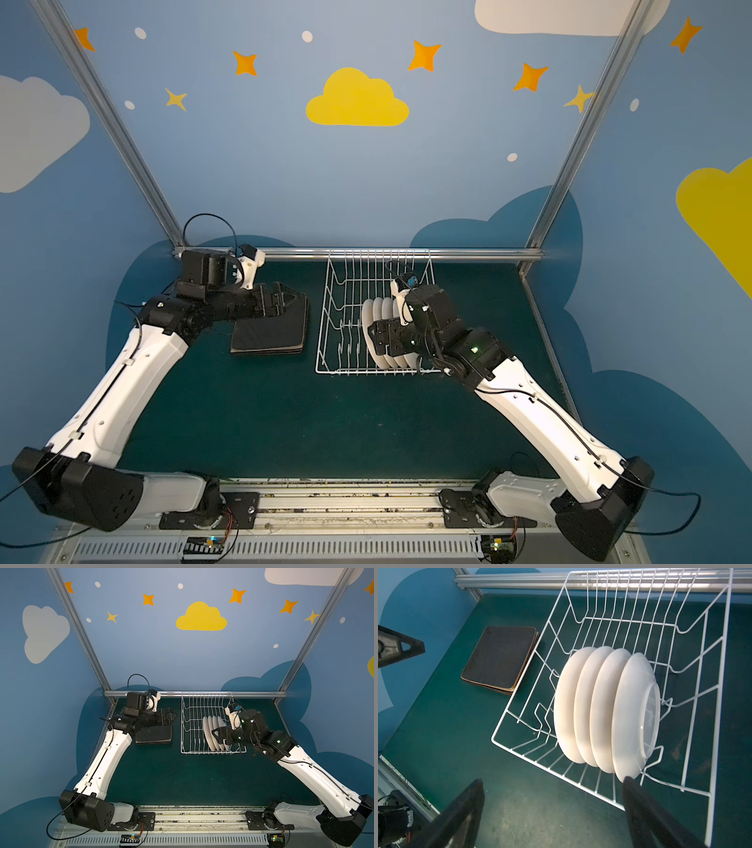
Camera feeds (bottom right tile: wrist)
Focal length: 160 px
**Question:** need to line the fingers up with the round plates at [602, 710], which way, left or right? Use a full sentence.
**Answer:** In this image, the round plates at [602, 710] sits on the gripper's right.

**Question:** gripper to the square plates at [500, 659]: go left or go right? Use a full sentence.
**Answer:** The square plates at [500, 659] lies to the gripper's left.

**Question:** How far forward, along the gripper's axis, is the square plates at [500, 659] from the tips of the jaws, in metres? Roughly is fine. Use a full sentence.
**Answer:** Along the tool axis, the square plates at [500, 659] sits beyond the tool tip by 0.42 metres.

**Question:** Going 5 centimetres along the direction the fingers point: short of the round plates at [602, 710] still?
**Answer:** Yes

